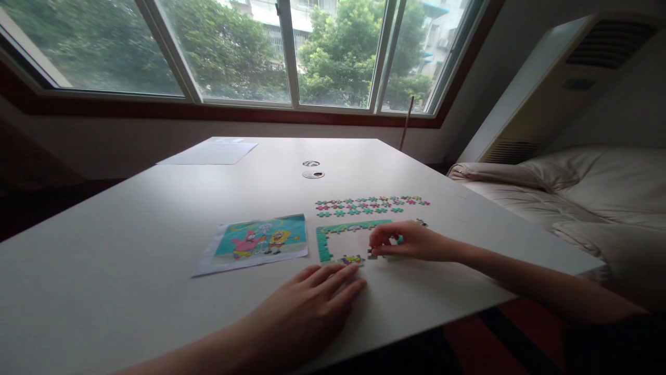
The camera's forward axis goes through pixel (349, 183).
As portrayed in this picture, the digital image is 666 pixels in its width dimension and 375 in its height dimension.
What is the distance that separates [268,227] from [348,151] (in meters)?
0.67

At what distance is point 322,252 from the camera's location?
25.4cm

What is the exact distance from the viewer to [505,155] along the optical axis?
59.75 inches

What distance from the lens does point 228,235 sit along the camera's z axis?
10.73 inches

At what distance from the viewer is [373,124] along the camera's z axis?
161.8cm

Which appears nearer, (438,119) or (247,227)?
(247,227)

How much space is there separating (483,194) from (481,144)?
31.17 inches

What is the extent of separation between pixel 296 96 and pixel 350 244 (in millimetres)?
1552

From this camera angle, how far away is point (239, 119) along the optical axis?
1485 millimetres

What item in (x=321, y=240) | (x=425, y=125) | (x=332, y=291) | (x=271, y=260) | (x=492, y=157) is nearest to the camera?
(x=332, y=291)

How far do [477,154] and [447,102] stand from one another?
816 mm

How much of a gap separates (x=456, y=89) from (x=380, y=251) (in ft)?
7.41

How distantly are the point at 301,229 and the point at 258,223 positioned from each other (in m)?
0.09

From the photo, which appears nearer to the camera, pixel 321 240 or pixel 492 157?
pixel 321 240

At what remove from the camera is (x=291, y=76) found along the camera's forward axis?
1.19 metres

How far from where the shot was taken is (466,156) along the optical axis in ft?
5.69

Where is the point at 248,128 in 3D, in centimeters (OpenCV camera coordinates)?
(-97.0, -70.5, 153.4)

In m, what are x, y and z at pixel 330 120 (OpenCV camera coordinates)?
(-0.192, -0.825, 1.571)

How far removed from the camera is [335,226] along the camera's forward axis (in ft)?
1.00

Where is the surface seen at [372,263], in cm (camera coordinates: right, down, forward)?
(3.3, 15.9, 24.2)

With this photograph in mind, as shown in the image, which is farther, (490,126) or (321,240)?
(490,126)

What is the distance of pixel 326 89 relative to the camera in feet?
25.80

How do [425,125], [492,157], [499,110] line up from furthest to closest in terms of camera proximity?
[425,125] → [492,157] → [499,110]
